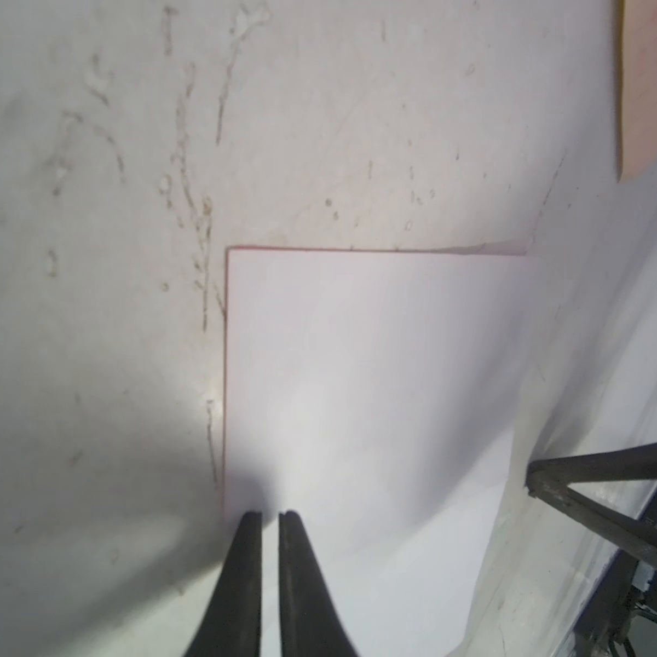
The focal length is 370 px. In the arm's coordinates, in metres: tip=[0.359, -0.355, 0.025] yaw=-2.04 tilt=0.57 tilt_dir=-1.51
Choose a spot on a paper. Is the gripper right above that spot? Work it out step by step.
Paper: at (376, 363)
Where the gripper would land: (264, 518)
Offset right in the picture ≈ 0.037 m
Offset up in the picture ≈ 0.036 m
Picture right, in the arm's axes = (cos(yaw), sin(yaw)) = (cos(-2.04), sin(-2.04)) = (-0.452, -0.892)
Picture up, in the arm's axes = (-sin(yaw), cos(yaw)) = (0.892, -0.452)
Move = offset right * picture right + offset up * picture up = 0.037 * (-0.452, -0.892) + 0.036 * (0.892, -0.452) = (0.015, -0.049) m
Target = tip + move = (0.359, -0.355) + (0.015, -0.049) = (0.374, -0.404) m
Length of the move = sqrt(0.015^2 + (-0.049)^2) = 0.051 m
Lined up (within 0.02 m)? 0.051 >= 0.02, so no
